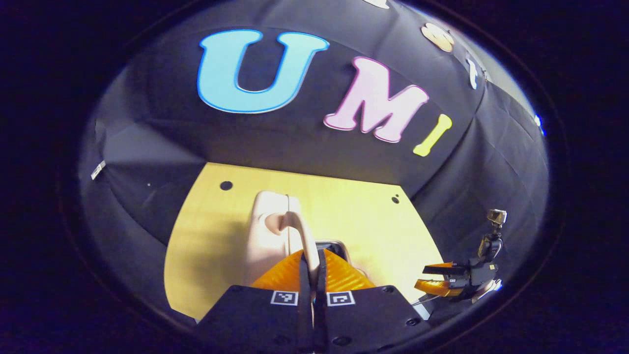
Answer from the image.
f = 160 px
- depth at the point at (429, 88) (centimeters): 38
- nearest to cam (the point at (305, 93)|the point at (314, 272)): point at (314, 272)
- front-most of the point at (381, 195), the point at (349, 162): point at (349, 162)
